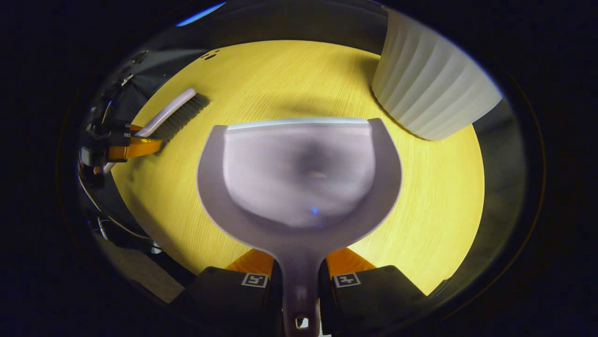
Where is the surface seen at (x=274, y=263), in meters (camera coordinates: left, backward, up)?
(0.018, -0.088, -0.075)

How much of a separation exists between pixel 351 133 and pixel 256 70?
0.279 meters

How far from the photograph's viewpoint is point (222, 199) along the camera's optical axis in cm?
13.9

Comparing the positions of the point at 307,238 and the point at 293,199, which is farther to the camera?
the point at 293,199

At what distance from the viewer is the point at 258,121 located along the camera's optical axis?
161mm

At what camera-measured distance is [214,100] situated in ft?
0.743

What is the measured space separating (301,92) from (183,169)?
0.788 ft

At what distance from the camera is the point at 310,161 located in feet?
0.524

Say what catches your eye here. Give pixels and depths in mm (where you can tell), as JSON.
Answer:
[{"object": "bin", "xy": [430, 89]}, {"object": "dustpan", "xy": [299, 178], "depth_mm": 157}]

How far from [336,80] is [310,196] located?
0.815ft

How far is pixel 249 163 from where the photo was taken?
0.162 m

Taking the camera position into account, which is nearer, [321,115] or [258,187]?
[258,187]

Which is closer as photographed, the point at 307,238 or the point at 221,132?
the point at 307,238

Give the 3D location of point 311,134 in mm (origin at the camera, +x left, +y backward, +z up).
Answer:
(-13, -162, 48)

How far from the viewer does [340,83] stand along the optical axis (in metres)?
0.227

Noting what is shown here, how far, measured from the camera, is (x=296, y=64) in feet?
0.835

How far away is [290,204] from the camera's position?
152 mm

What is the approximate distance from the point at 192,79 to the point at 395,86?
511mm
